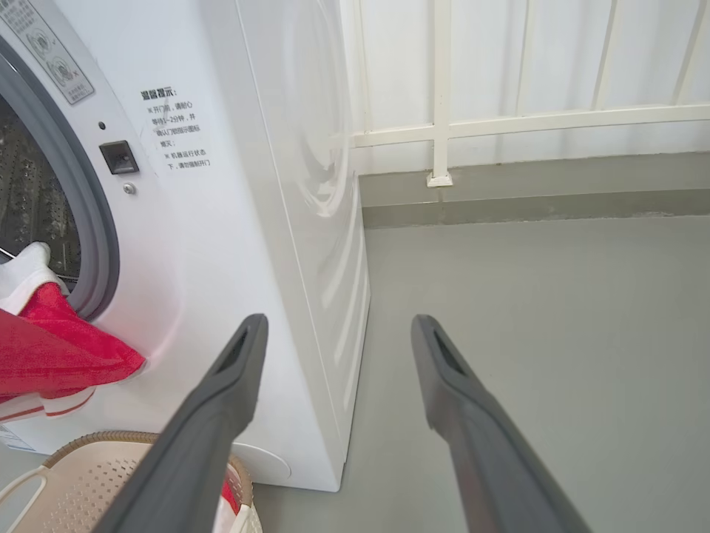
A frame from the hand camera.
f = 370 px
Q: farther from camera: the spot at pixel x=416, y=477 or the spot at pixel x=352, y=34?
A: the spot at pixel x=352, y=34
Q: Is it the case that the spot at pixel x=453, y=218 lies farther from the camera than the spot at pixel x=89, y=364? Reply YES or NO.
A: YES
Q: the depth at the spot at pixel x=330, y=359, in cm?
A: 40.3 centimetres
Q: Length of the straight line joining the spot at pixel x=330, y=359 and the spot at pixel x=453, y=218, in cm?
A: 68.2 centimetres
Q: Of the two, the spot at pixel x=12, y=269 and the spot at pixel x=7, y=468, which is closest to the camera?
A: the spot at pixel x=12, y=269
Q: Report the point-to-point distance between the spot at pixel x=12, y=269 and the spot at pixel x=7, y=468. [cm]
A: 43.5 centimetres
